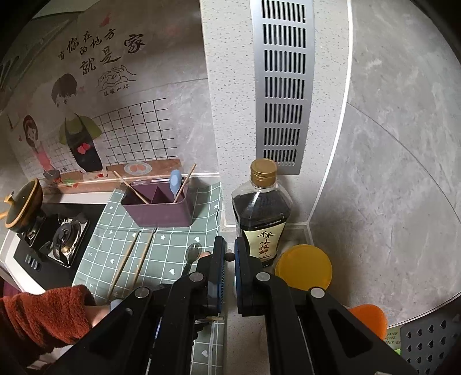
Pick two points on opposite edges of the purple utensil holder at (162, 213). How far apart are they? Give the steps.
True span ≈ 12.8 cm
Opposite edges: (156, 181), (156, 227)
Span in the image = 227 − 181 = 46 px
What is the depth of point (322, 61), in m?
0.157
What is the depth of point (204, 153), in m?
0.503
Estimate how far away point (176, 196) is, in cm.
45.4
